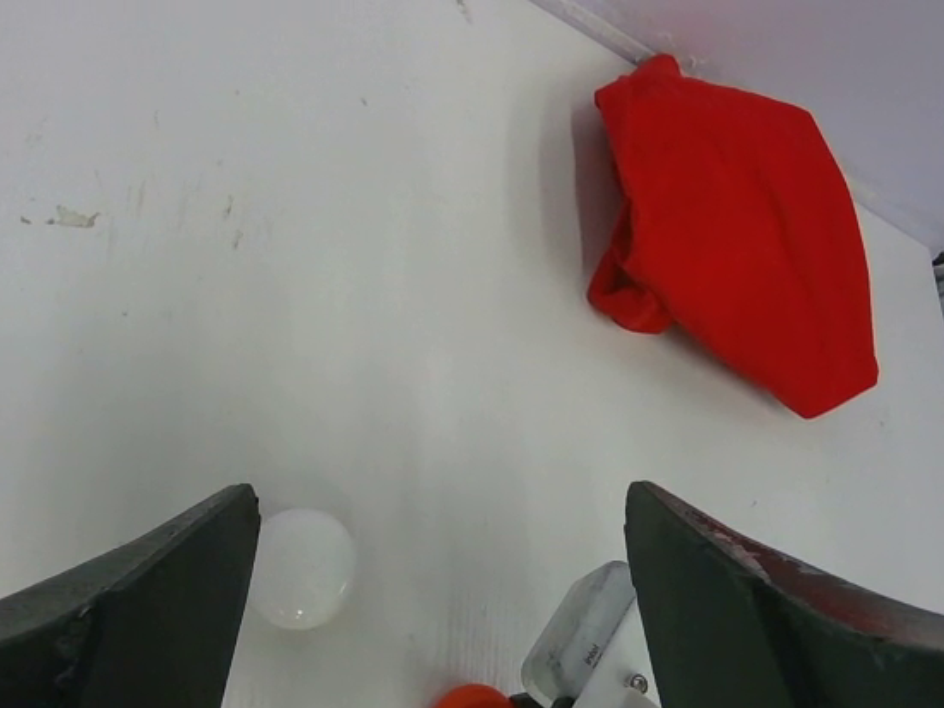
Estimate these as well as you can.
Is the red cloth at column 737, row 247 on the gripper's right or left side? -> right
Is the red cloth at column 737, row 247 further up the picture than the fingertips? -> yes
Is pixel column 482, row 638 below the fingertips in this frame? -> yes
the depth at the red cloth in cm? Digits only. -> 42.0
